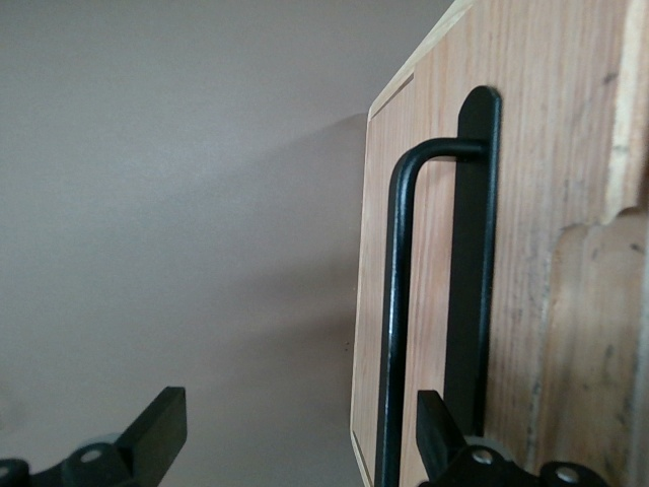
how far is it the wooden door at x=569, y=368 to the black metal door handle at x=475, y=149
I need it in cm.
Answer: 8.3
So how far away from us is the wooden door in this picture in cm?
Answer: 11.4
